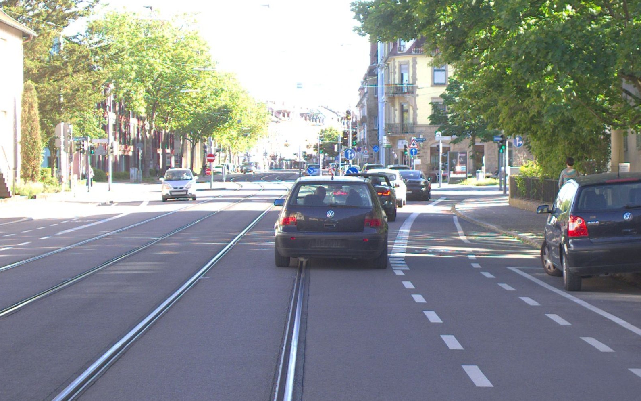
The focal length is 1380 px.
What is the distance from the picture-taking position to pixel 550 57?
83.5 feet

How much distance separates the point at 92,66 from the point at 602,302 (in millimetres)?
54130

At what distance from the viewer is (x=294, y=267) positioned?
2051cm

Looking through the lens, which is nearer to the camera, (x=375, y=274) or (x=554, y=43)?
(x=375, y=274)

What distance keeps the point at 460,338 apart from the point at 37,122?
5125 cm

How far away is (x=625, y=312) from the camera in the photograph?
596 inches

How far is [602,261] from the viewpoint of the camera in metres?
17.1

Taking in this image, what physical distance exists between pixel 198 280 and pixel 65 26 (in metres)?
50.6

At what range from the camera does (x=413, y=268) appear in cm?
2104

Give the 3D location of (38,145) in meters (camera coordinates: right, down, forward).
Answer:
(-12.59, -2.44, 61.65)

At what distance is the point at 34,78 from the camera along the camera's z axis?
63.0 m

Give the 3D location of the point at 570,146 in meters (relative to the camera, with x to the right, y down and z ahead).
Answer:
(7.11, -1.51, 39.24)

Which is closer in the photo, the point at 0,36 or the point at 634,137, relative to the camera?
the point at 634,137

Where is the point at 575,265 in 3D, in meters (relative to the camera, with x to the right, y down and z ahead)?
(3.28, 0.83, 17.73)

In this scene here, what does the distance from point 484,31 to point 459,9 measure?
6.99 ft

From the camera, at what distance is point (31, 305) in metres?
15.6

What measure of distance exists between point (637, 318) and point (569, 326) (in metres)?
1.22

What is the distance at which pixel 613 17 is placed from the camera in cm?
2963

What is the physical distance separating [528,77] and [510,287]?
41.9 feet

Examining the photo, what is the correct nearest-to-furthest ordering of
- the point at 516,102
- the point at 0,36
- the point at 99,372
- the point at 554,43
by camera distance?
the point at 99,372 < the point at 554,43 < the point at 516,102 < the point at 0,36

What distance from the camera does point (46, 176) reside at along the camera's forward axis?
61.8m

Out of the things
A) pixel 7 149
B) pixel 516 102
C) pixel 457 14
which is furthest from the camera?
pixel 7 149

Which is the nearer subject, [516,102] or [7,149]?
[516,102]
